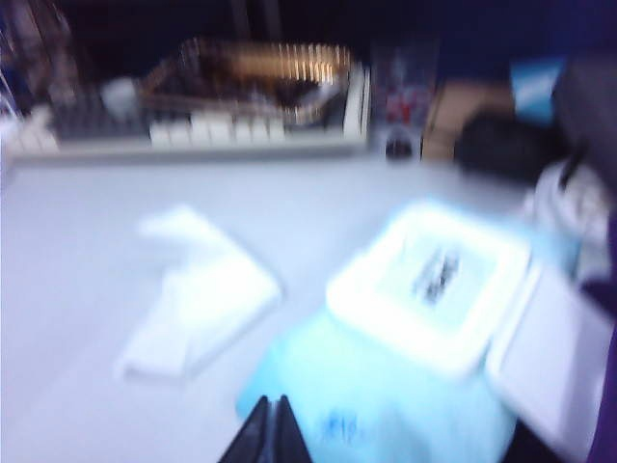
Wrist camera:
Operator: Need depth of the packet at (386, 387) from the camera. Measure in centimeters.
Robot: 20.6
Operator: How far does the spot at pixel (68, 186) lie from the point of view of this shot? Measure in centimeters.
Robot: 48.7
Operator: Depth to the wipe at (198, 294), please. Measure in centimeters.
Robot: 33.3
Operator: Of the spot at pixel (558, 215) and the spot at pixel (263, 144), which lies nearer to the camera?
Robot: spot at pixel (558, 215)
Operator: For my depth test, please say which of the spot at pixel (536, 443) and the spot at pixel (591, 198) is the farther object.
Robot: spot at pixel (591, 198)
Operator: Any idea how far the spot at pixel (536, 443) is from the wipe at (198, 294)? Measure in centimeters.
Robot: 23.6
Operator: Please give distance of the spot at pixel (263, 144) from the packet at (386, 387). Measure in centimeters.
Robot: 33.3
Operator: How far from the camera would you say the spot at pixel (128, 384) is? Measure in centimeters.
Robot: 27.3
